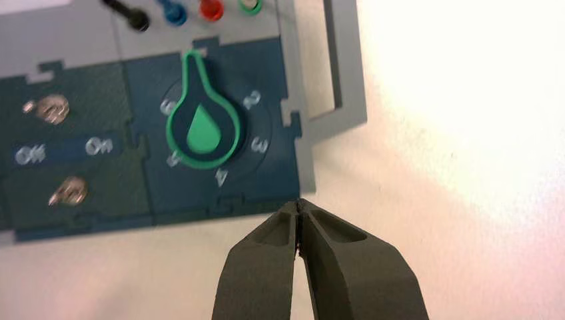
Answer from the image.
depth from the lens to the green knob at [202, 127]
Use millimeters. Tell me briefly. The depth of the green knob at [202, 127] is 161 mm.
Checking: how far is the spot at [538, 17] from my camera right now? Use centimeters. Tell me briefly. The depth of the spot at [538, 17] is 25.3 cm.
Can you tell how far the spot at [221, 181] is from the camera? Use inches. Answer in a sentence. In this image, the depth of the spot at [221, 181] is roughly 7.3 in.
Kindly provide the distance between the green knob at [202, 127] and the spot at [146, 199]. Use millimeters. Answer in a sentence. The green knob at [202, 127] and the spot at [146, 199] sit about 71 mm from each other.
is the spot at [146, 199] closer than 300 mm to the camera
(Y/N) Y
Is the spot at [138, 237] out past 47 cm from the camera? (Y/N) N
